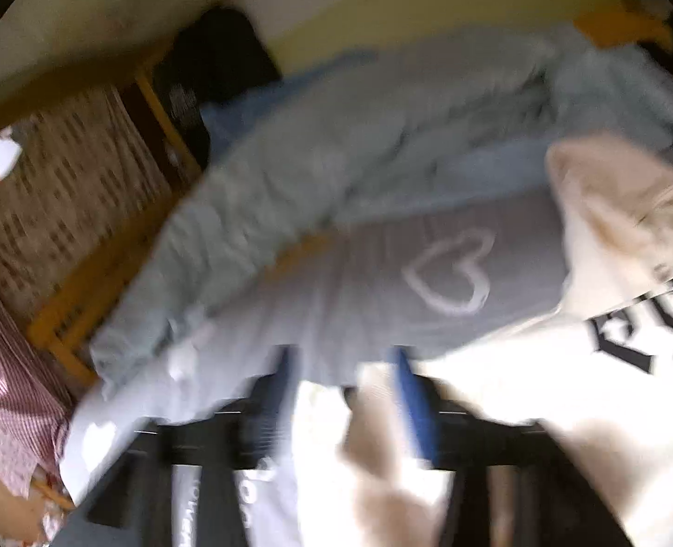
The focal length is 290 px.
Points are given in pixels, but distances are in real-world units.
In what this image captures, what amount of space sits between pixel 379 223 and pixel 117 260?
32.63 inches

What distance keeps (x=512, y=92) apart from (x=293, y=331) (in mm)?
618

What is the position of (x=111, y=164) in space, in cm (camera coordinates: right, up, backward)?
(-80.8, 39.6, -73.1)

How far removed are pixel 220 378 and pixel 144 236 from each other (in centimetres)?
79.4

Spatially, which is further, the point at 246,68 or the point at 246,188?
the point at 246,68

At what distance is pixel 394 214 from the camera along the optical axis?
0.453 metres

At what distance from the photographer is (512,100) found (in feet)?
1.399

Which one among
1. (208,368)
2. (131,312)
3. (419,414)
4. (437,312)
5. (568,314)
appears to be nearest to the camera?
(419,414)

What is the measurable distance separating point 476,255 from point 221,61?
1.040m

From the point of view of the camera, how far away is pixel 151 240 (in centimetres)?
86.5

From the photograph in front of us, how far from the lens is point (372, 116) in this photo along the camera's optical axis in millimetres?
473

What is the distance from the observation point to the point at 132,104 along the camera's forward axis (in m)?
0.801

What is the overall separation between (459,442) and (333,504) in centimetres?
12.2

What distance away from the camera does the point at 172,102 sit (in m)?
0.861

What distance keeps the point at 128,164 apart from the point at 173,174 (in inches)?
8.96

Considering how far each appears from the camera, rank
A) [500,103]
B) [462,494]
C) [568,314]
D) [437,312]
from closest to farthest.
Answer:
[462,494], [568,314], [437,312], [500,103]

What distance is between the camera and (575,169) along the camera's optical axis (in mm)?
190

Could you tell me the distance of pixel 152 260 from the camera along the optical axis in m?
0.554

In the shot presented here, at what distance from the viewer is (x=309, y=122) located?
0.532m

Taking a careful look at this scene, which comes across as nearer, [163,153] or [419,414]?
[419,414]

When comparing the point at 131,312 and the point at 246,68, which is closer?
the point at 131,312

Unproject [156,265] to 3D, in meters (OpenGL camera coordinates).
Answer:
(-0.393, 0.019, -0.536)

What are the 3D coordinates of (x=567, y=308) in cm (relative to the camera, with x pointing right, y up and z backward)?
(17.5, -2.6, -16.3)
